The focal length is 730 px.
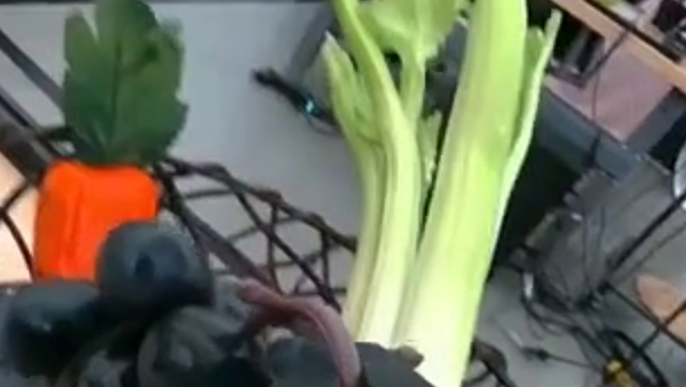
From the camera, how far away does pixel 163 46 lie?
234 millimetres

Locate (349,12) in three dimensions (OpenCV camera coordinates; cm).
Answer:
(0.2, -7.4, 30.7)

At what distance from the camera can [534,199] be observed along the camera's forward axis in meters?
2.289

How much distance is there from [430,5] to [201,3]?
2.762m

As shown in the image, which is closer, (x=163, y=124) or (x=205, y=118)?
(x=163, y=124)

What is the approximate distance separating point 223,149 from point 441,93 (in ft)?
6.230

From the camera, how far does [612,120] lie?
2574 mm

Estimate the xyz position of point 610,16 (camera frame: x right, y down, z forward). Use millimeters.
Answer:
(790, -522, 2303)

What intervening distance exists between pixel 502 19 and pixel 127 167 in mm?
149

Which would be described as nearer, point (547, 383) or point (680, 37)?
point (547, 383)

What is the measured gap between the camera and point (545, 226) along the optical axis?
8.309 ft

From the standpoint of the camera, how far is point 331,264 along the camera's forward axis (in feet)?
0.994

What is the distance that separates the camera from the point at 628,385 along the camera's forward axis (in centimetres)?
246.7

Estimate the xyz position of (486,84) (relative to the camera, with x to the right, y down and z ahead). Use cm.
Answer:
(5.3, -4.0, 28.2)

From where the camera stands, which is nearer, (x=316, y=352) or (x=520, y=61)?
(x=316, y=352)

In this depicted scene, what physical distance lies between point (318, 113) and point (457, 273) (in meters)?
2.433

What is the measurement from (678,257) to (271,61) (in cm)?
189.1

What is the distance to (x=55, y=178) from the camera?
0.779 ft

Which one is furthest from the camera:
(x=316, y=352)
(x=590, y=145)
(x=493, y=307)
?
(x=493, y=307)

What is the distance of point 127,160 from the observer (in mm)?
249

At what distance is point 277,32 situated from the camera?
10.118 feet

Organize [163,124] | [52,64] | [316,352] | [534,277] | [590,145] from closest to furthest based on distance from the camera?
[316,352] → [163,124] → [52,64] → [590,145] → [534,277]

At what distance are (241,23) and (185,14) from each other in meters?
0.294
